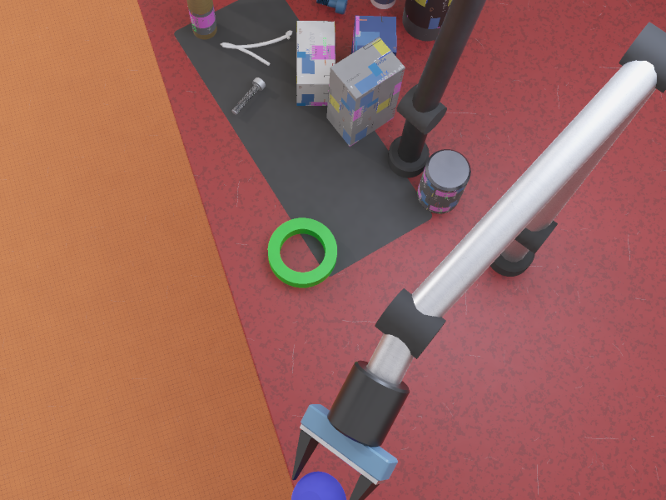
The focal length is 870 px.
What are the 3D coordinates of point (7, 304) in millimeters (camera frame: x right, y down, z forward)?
(-779, 130, 2086)

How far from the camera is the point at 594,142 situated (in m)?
1.015

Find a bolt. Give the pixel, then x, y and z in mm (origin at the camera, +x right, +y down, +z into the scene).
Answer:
[255, 87], at (-136, -288, 1546)

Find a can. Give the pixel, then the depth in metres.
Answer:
[444, 181], 1.400 metres

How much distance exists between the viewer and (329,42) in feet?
4.952

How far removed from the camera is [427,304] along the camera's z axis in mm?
1015

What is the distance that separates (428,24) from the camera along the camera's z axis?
1558 millimetres

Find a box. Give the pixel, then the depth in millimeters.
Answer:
[314,61], 1496 millimeters

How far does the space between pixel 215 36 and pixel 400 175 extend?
42.9cm

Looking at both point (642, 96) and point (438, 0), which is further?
point (438, 0)

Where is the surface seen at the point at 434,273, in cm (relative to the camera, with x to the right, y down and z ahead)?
(12.0, 2.8, 102.6)

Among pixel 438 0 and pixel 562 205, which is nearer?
pixel 562 205

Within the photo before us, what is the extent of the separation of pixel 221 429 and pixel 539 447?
0.865 metres

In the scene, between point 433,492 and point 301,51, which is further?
point 301,51

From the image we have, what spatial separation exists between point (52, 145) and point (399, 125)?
1068 millimetres

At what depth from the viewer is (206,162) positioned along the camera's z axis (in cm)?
151.4

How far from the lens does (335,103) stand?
1.466 meters

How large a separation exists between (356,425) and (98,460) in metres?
1.149

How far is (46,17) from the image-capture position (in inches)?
92.11

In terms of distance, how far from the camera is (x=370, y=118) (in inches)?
58.32
